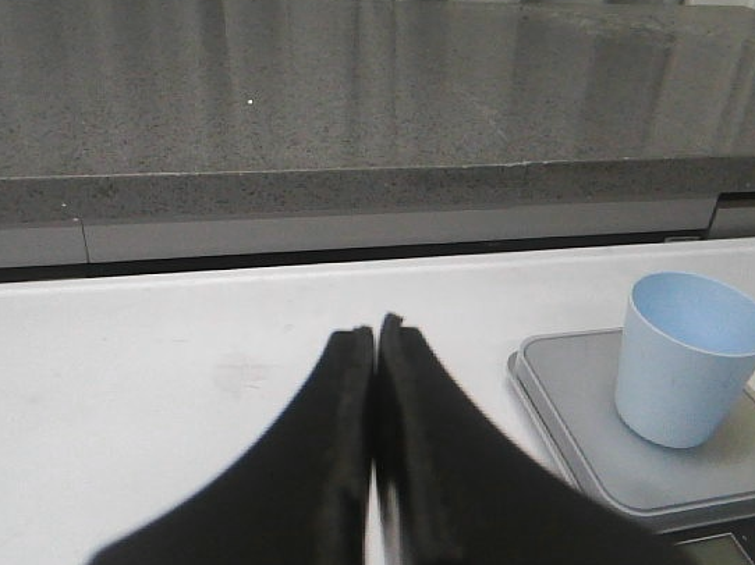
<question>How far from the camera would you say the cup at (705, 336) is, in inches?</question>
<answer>Roughly 15.8 inches</answer>
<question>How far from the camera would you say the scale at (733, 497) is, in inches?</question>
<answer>Roughly 14.7 inches</answer>
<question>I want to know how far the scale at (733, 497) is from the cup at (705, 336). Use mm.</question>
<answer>Roughly 87 millimeters</answer>
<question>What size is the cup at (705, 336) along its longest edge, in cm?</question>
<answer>Roughly 10.1 centimeters</answer>
